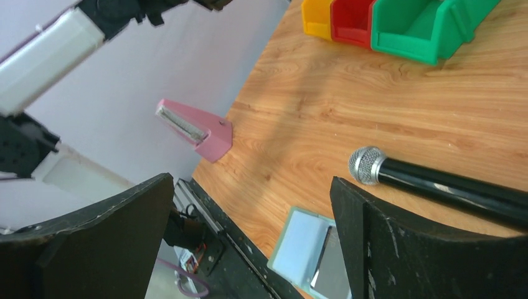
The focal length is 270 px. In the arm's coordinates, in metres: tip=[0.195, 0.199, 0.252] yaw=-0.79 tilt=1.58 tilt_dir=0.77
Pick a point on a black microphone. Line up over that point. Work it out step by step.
Black microphone: at (497, 202)
Where the gripper would land: (421, 270)
Error right in the picture ≈ 0.089 m
Error up in the picture ≈ 0.030 m
Picture right, in the arm's axes = (cos(yaw), sin(yaw)) = (cos(-0.79), sin(-0.79)) = (0.704, -0.710)
Picture up, in the arm's axes = (-sin(yaw), cos(yaw)) = (0.710, 0.704)
Move = error right · picture right + error up · picture up = 0.089 · (0.704, -0.710) + 0.030 · (0.710, 0.704) = (0.084, -0.042) m
Target = tip + move = (0.195, 0.199) + (0.084, -0.042) = (0.279, 0.157) m
Distance to move = √(0.084² + (-0.042)²) = 0.094 m
Already lined up (within 0.02 m)? 0.094 ≥ 0.02, so no
